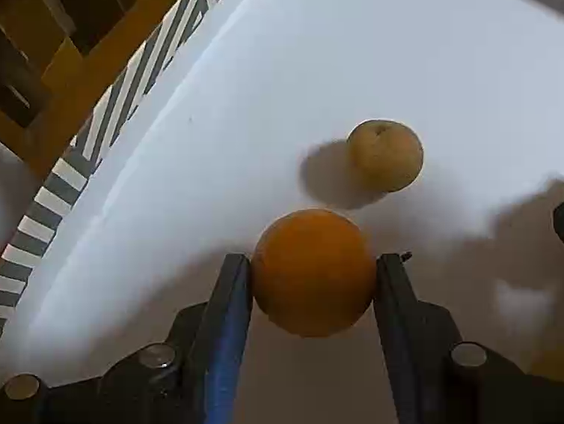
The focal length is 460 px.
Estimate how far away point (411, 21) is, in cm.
18.9
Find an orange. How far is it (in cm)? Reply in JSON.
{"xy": [310, 267], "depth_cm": 10.7}
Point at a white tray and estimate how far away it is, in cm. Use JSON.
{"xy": [522, 71], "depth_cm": 18.2}
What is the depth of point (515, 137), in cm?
17.0
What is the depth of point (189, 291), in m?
0.145
